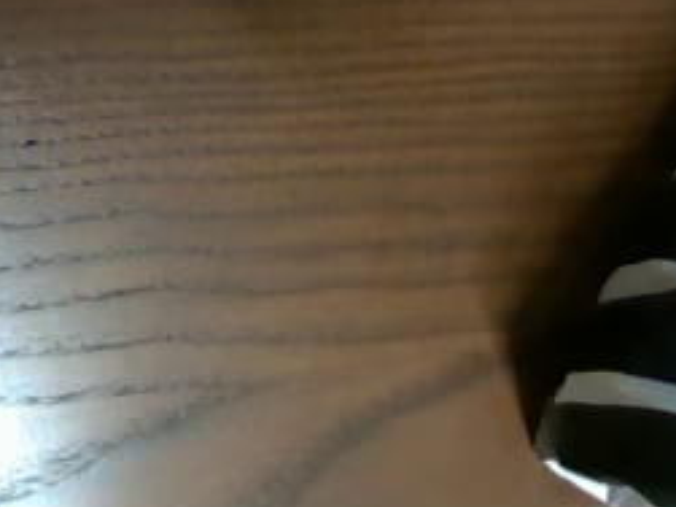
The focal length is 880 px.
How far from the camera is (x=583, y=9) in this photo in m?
0.193

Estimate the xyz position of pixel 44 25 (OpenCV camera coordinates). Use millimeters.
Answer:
(-50, -38, 146)

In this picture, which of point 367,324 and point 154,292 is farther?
point 367,324

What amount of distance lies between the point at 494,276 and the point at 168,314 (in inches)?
3.01

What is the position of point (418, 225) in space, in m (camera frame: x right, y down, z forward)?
(0.016, -0.005, 0.193)

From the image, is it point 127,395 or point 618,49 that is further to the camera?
point 618,49

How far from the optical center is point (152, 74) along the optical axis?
15.7 centimetres

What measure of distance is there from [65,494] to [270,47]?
100mm

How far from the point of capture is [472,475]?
0.225m

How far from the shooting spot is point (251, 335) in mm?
184

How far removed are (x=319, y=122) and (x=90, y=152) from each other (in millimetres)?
45

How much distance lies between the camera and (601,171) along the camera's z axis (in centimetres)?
21.0

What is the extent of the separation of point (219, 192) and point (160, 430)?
0.053 metres

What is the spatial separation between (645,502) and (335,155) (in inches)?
3.81

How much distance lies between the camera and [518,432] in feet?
0.745

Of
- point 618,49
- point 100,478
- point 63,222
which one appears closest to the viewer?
point 63,222

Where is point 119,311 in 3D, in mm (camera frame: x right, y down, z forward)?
(-43, 11, 169)

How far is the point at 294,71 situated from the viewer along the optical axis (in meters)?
0.169

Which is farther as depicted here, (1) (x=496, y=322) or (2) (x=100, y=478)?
(1) (x=496, y=322)

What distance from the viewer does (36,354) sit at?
16.4 centimetres

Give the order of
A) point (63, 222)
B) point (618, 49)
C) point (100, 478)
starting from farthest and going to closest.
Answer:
1. point (618, 49)
2. point (100, 478)
3. point (63, 222)

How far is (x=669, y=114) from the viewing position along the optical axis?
21.2 centimetres
